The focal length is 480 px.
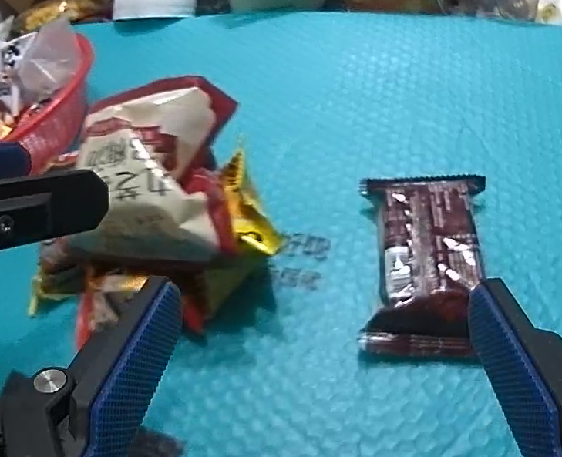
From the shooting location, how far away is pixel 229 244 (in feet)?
0.63

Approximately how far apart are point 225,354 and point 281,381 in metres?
0.03

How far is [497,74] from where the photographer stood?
0.988 ft

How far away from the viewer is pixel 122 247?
209mm

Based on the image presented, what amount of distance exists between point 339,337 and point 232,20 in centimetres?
30.2

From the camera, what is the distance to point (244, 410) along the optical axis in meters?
0.20

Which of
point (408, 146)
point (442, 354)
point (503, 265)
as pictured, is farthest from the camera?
point (408, 146)

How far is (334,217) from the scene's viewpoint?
0.860 ft

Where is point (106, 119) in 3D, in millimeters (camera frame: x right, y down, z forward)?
(-83, -49, 211)

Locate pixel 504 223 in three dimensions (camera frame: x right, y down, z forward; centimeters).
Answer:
(12.0, 0.0, 23.8)

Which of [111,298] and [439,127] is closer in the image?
[111,298]

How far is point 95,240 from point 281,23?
25.7 centimetres

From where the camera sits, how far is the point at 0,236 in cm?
11.0

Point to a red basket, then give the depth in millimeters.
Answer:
(58, 109), 288 millimeters

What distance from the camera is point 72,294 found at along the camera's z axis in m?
0.25

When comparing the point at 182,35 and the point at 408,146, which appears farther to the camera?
the point at 182,35

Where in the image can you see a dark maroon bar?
(429, 255)

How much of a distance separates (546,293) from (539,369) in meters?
0.15

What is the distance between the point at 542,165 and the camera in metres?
0.25
